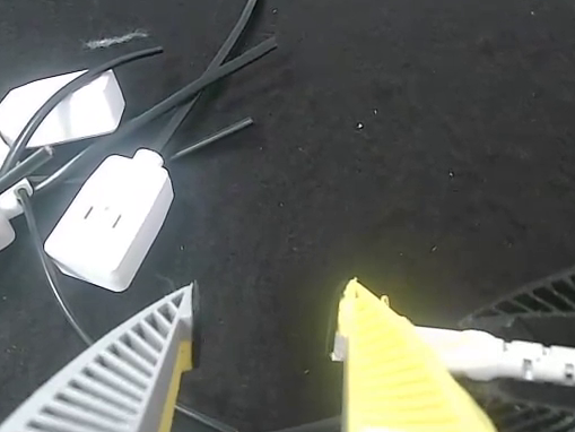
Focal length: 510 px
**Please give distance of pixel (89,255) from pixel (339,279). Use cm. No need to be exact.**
9 cm

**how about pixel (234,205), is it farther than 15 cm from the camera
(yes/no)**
yes

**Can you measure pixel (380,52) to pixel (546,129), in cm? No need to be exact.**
8 cm

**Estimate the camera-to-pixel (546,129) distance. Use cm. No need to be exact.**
23 cm

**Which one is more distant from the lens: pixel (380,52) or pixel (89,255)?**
pixel (380,52)

